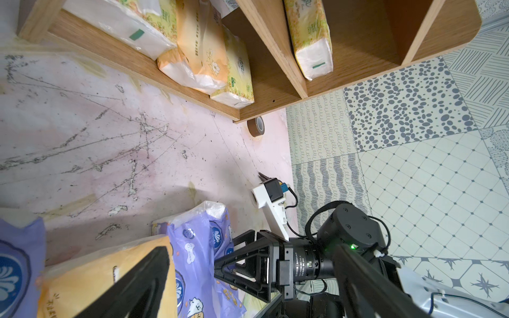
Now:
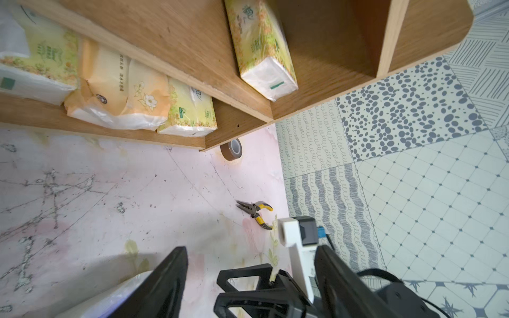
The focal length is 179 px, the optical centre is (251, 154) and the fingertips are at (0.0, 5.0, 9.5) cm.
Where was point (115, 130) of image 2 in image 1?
[185, 89]
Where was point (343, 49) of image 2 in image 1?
[374, 41]
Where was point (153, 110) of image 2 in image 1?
[217, 75]
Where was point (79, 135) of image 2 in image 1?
[160, 88]
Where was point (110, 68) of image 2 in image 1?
[190, 35]
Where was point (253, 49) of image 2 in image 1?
[310, 31]
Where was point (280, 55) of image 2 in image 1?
[328, 39]
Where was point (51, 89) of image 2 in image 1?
[160, 44]
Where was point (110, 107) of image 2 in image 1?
[191, 67]
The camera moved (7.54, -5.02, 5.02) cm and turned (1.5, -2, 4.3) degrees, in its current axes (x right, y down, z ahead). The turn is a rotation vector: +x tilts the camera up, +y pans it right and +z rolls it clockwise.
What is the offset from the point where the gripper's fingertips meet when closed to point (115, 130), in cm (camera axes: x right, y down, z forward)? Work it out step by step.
Match in image 1: (185, 89)
Lens distortion: small
Corrected for the turn = (185, 89) rotated by (-1.5, 2, -4.3) degrees = (188, 100)
Parallax in x = 188 - 115 = 73 px
Pixels from centre = 188 - 251 = -63 px
Depth = (focal length * move right - pixels from centre * move ahead) / parallax = (179 * 7.54 - (-63) * 5.02) / 73 = (1349.66 - (-316.26)) / 73 = 1665.92 / 73 = 22.8 cm
Right of the camera ≈ -17.3 cm
Down from the camera ≈ -2.9 cm
Offset = (right, down, depth) - fingertips = (-17.3, -2.9, 22.8) - (0.0, 5.0, 9.5) = (-17.3, -7.9, 13.3) cm
Between the fingers? no
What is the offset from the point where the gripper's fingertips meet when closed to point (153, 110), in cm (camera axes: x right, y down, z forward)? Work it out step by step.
Match in image 1: (217, 75)
Lens distortion: small
Corrected for the turn = (217, 75) rotated by (-1.5, 2, -4.3) degrees = (218, 84)
Parallax in x = 218 - 153 = 65 px
Pixels from centre = 218 - 251 = -33 px
Depth = (focal length * move right - pixels from centre * move ahead) / parallax = (179 * 7.54 - (-33) * 5.02) / 65 = (1349.66 - (-165.66)) / 65 = 1515.32 / 65 = 23.3 cm
Right of the camera ≈ -12.7 cm
Down from the camera ≈ -5.4 cm
Offset = (right, down, depth) - fingertips = (-12.7, -5.4, 23.3) - (0.0, 5.0, 9.5) = (-12.7, -10.4, 13.8) cm
Between the fingers? no
